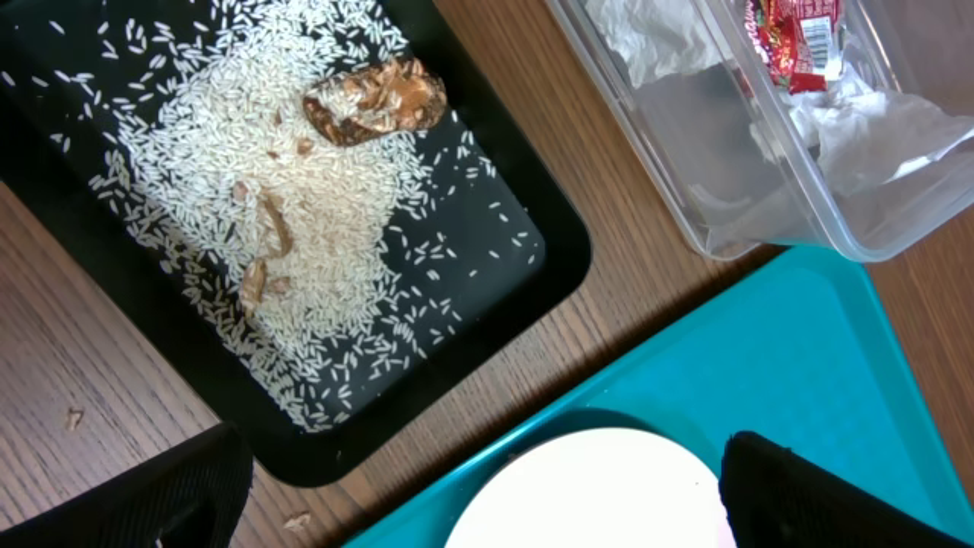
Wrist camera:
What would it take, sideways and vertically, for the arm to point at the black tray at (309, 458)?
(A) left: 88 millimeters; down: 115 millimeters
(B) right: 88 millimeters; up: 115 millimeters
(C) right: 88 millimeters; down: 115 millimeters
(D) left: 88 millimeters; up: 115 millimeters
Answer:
A
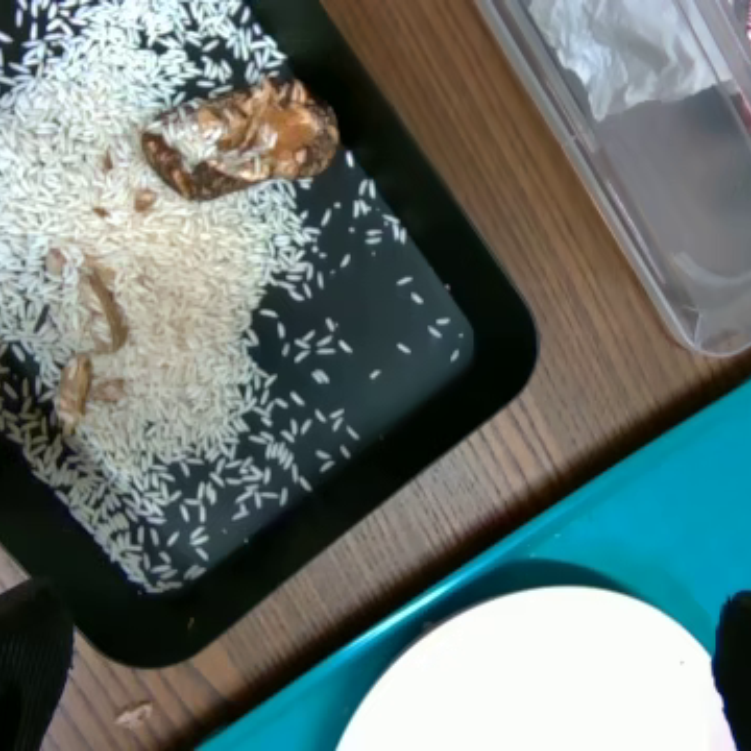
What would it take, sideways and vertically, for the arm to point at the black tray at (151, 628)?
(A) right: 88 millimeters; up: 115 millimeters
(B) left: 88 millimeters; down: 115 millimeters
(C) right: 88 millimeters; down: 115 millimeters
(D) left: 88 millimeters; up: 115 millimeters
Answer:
B
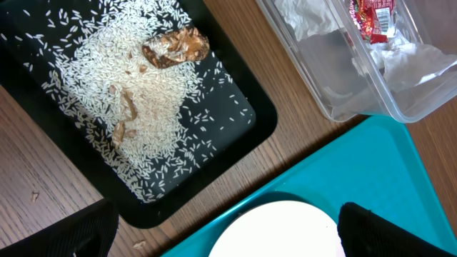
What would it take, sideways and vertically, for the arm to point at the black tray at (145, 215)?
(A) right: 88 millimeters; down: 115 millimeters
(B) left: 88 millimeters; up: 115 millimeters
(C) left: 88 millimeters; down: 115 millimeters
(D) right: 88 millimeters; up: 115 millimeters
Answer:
C
